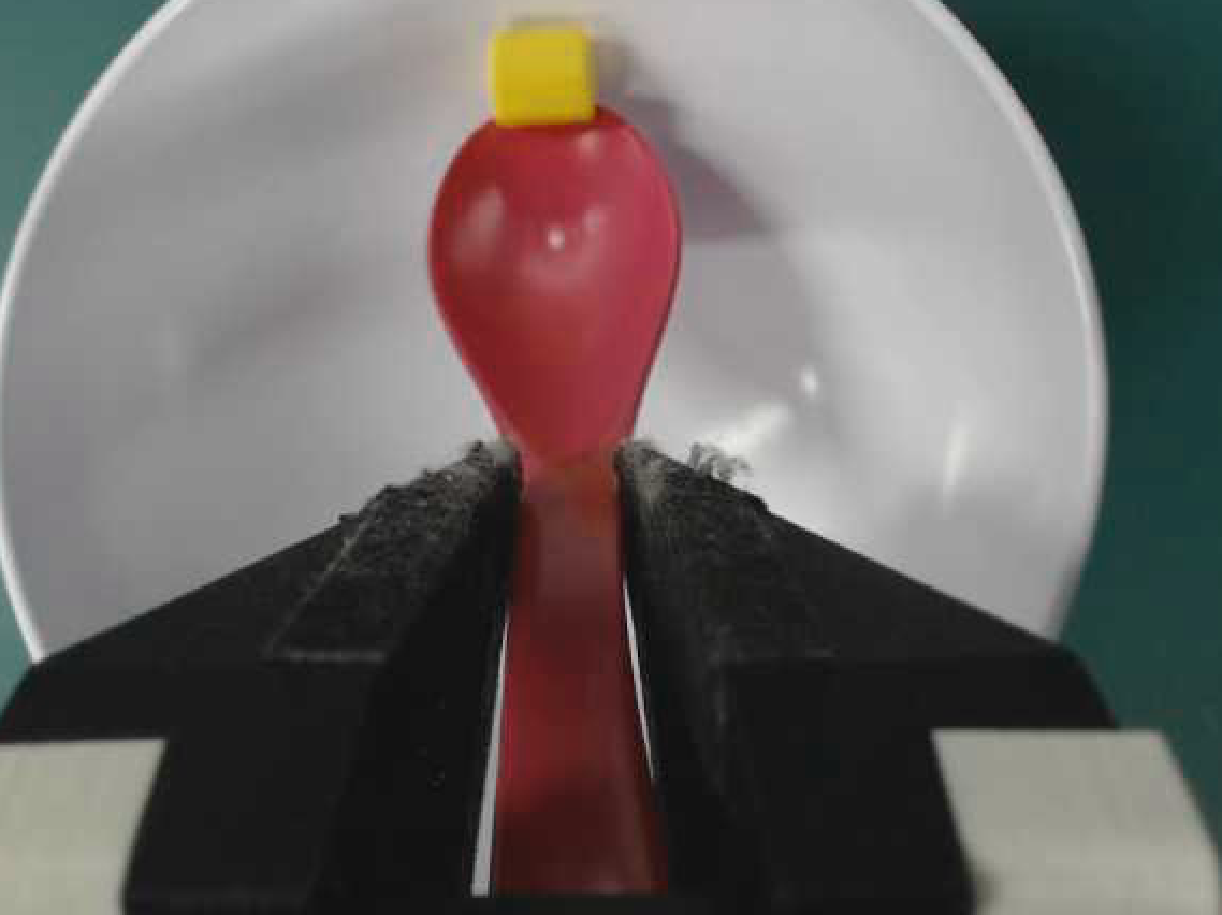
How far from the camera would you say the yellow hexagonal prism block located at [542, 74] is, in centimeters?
Approximately 20.0 centimeters.
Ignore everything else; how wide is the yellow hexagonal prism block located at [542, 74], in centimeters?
Looks like 1.5 centimeters.
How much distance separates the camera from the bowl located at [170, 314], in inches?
About 8.6 inches from the camera.
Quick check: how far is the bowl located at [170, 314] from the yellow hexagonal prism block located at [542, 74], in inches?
I get 2.7 inches.
